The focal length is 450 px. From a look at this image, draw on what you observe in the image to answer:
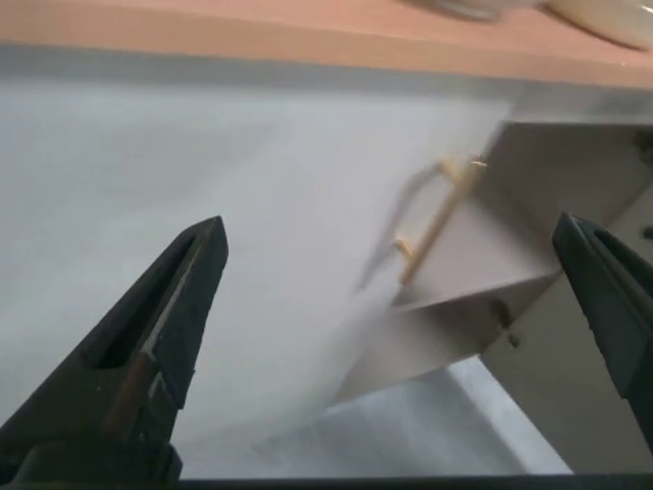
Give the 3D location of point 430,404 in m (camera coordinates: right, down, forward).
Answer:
(0.218, 0.336, 0.910)

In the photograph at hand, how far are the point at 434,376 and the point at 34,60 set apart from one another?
93.3cm

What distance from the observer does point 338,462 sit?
0.802 m

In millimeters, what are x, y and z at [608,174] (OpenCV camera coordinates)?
(408, -102, 611)

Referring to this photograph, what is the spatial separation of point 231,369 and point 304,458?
1.482 ft

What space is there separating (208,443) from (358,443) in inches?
13.94

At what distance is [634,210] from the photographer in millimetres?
581

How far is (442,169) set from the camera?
0.309 meters

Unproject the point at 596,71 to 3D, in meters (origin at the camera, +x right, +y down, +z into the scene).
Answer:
(0.170, -0.110, 0.267)

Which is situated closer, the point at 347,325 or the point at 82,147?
the point at 82,147

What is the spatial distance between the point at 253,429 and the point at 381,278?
33.5 centimetres

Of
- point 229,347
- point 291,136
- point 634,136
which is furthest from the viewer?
point 634,136

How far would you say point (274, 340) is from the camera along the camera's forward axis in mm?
417

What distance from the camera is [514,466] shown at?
88.5cm

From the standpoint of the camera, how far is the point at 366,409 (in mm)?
872

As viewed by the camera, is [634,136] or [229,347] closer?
[229,347]

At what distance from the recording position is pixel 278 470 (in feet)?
2.516

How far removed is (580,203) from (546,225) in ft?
0.246

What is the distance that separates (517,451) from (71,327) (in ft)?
3.048

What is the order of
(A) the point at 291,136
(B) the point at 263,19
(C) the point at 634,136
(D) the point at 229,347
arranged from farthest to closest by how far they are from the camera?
1. (C) the point at 634,136
2. (D) the point at 229,347
3. (A) the point at 291,136
4. (B) the point at 263,19

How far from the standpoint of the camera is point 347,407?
0.864 metres

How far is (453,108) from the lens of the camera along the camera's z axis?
0.858 feet

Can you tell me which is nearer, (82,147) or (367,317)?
(82,147)
